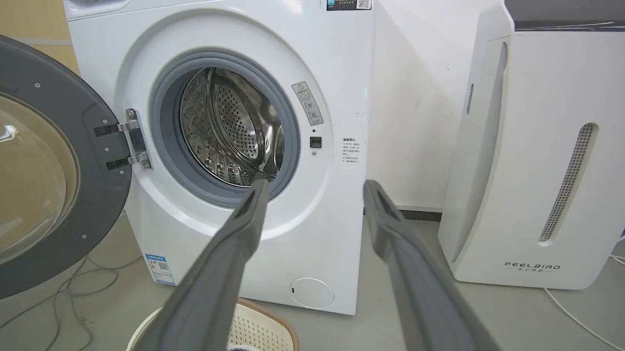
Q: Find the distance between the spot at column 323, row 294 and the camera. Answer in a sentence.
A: Relative to the camera, the spot at column 323, row 294 sits at a depth of 60.2cm.
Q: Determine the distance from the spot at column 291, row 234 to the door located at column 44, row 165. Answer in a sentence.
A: The distance from the spot at column 291, row 234 to the door located at column 44, row 165 is 45.3cm.
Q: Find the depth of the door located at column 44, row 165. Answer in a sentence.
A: The depth of the door located at column 44, row 165 is 37.2cm.
